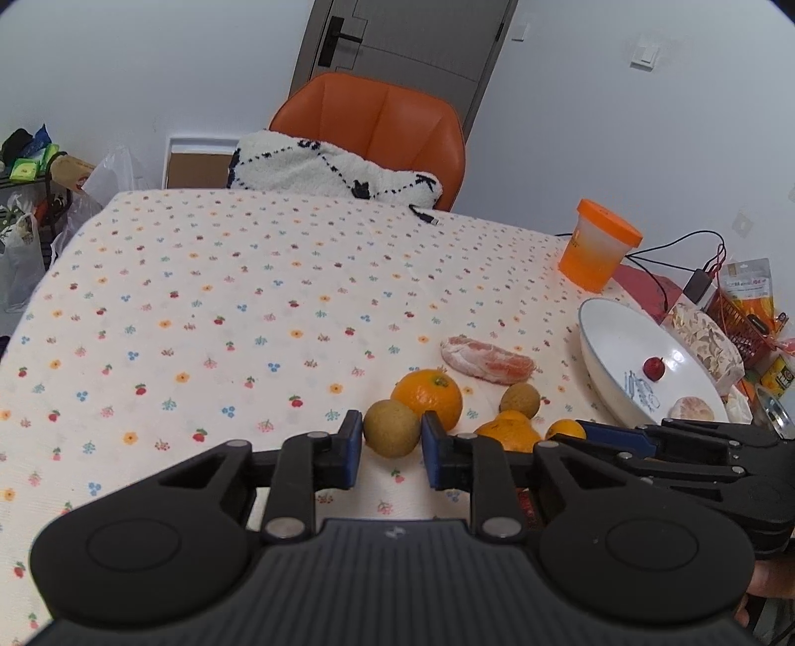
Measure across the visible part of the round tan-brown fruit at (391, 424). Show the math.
Physical span ≈ 2.7 cm
Edge pixels: (391, 399), (391, 457)
Span in the image = 457 - 399 = 58 px
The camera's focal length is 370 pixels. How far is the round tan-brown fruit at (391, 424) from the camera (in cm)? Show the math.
Distance from the camera = focal length × physical span / span in the image = 370 × 2.7 / 58 = 17.2 cm
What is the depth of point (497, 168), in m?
1.487
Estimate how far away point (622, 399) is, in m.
0.227
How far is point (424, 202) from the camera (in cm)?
78.2
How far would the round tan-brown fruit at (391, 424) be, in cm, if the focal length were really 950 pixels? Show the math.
Distance from the camera = focal length × physical span / span in the image = 950 × 2.7 / 58 = 44.2 cm
